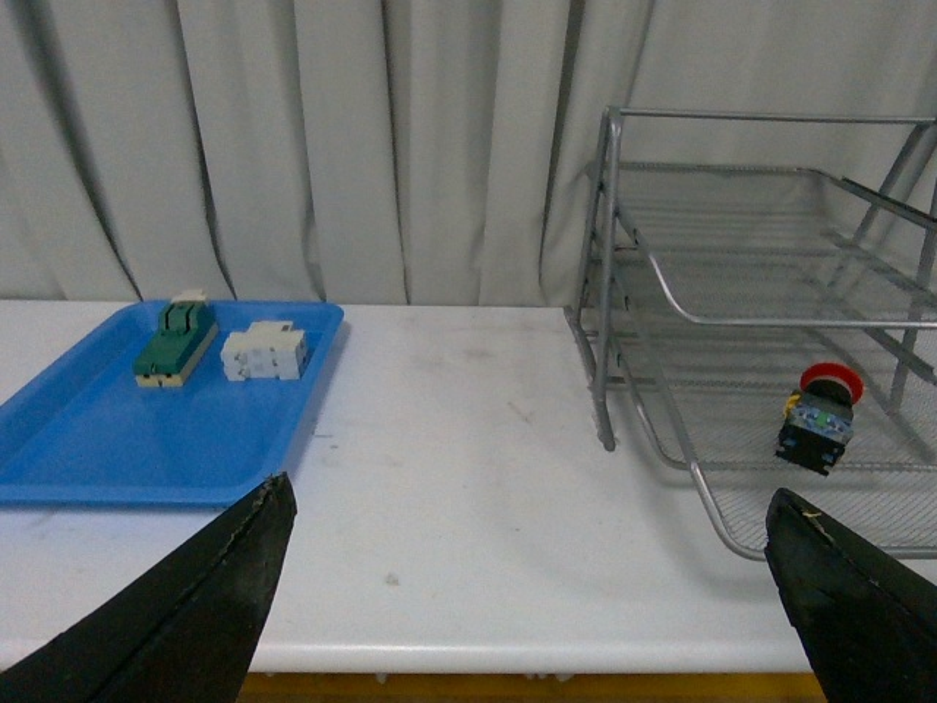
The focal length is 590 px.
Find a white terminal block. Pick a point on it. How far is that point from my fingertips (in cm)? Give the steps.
Where the fingertips would meet: at (519, 483), depth: about 10.2 cm
White terminal block: at (264, 352), depth: about 60.0 cm
Ahead = object depth - fingertip depth = 60.0 - 10.2 = 49.8 cm
Right of the fingertips: about -21.8 cm
Down from the fingertips: about -3.0 cm
Total distance = sqrt(ahead^2 + right^2 + down^2) = sqrt(49.8^2 + (-21.8)^2 + (-3.0)^2) = 54.4 cm
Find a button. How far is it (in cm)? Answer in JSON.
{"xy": [822, 416], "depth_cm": 36.3}
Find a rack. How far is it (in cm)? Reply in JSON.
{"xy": [606, 295], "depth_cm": 53.8}
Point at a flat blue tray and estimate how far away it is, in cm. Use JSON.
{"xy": [88, 441], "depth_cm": 52.5}
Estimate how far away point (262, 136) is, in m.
0.638
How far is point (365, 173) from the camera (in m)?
0.660
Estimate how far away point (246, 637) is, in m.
0.085
